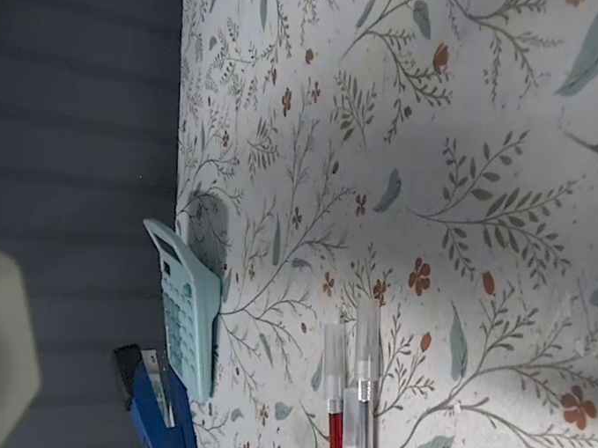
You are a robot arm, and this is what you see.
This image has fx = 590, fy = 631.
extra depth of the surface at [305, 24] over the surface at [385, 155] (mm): 102
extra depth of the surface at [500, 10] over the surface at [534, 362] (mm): 38
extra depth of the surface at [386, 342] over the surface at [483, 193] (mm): 57
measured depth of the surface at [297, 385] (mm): 392
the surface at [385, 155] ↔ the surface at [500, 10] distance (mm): 94
